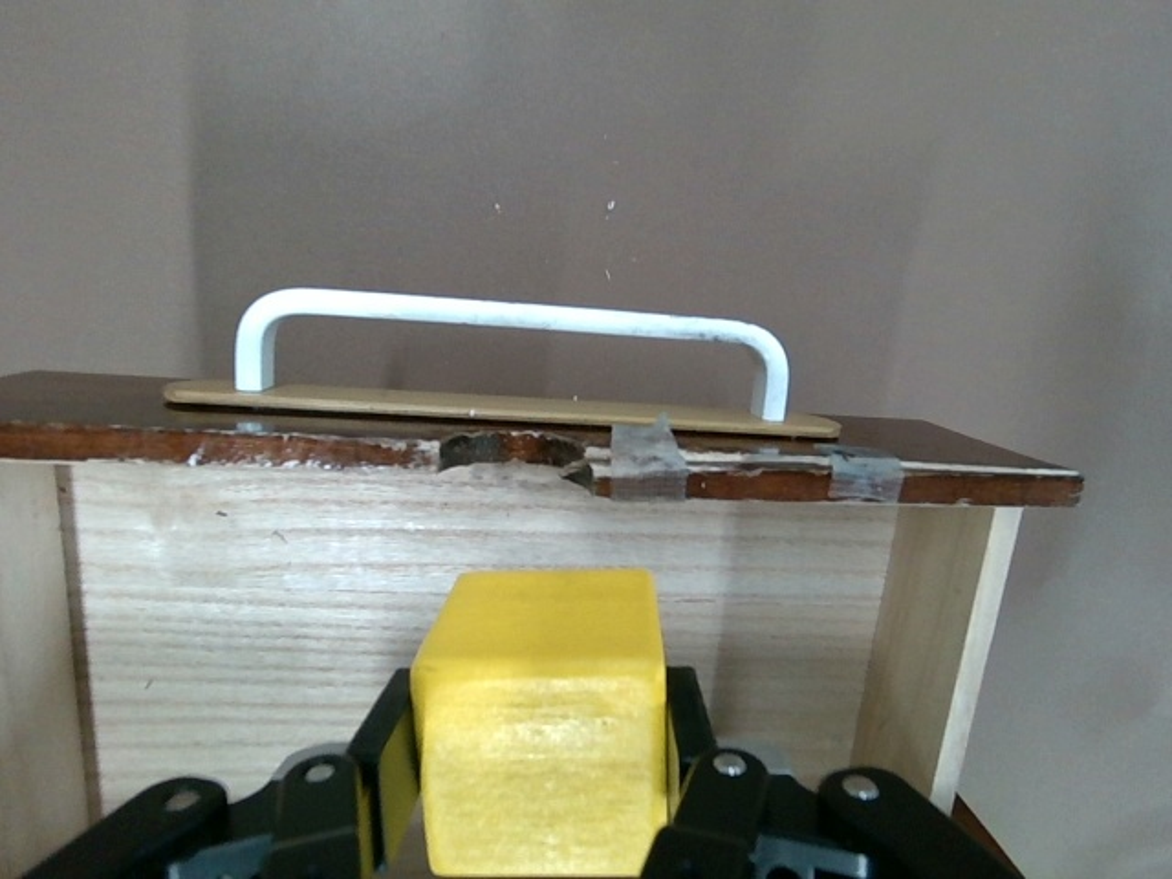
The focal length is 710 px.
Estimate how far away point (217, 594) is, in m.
0.24
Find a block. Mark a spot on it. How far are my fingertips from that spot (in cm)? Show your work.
Where the fingertips would meet: pixel (544, 700), depth ≈ 16.4 cm
Block: pixel (537, 711), depth ≈ 13.7 cm
Forward = object depth − fingertip depth = 13.7 − 16.4 = -2.7 cm
Right of the fingertips ≈ 0.1 cm
Down from the fingertips ≈ -0.8 cm
Distance = √(forward² + right² + down²) = √((-2.7)² + 0.1² + (-0.8)²) = 2.8 cm
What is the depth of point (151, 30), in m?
0.30
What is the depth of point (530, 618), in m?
0.16
